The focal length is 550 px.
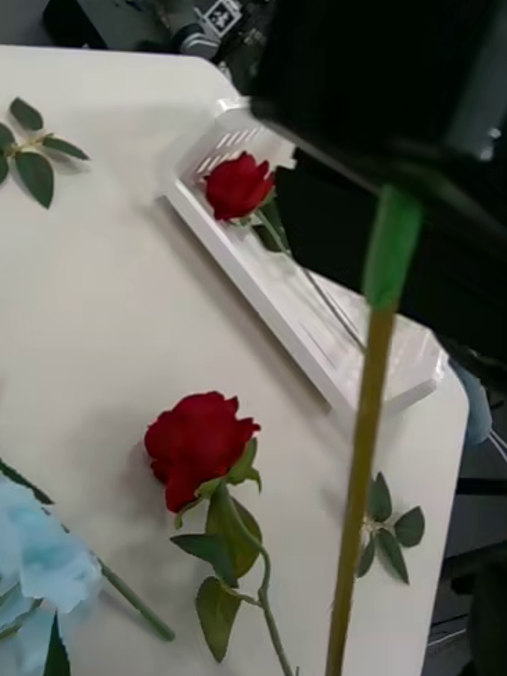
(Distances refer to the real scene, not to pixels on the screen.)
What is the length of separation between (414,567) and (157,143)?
553mm

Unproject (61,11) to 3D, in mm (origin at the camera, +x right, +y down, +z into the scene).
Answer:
(-698, -1190, 1884)

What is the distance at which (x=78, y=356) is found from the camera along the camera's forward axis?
411 mm

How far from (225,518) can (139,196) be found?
1.116ft

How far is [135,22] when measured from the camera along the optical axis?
2.067m

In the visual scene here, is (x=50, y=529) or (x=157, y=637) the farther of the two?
(x=157, y=637)

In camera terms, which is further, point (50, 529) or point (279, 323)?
point (279, 323)

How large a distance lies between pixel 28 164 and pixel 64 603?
14.33 inches

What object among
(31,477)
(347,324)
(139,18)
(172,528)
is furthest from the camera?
(139,18)

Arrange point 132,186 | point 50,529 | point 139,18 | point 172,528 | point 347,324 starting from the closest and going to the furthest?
point 50,529 < point 172,528 < point 132,186 < point 347,324 < point 139,18

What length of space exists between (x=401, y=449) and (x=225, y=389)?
0.279 m

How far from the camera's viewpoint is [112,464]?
387 mm

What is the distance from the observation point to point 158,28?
83.40 inches

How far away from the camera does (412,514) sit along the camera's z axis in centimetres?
59.3

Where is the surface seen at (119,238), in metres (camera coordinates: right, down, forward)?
(-0.127, -0.094, 0.508)

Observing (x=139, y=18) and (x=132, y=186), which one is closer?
(x=132, y=186)

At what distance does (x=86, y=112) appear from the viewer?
569mm

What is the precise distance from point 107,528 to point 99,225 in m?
0.273

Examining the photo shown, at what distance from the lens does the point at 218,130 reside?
55.5 centimetres

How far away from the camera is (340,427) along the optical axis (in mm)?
607

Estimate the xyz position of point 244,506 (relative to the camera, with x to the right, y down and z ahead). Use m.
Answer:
(-0.008, 0.139, 0.454)

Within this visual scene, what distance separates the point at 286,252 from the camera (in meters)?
0.703

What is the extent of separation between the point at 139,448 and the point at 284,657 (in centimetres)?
18.2
